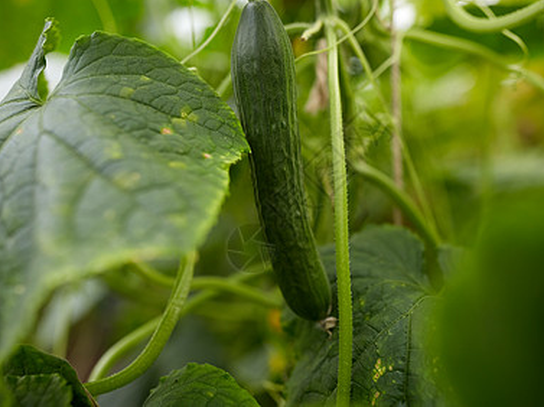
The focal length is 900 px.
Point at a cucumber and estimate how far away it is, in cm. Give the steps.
Position in the image: (277, 156)
Edge pixels: (251, 3), (306, 318)
Span in pixels = √((306 − 251)² + (318 − 3)²) = 320 px
Physical span ≈ 17.5 cm
Depth = focal length × physical span ÷ span in pixels = 900 × 17.5 ÷ 320 = 49.2 cm
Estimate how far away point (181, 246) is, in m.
0.368
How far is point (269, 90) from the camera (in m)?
0.488
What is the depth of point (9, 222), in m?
0.394
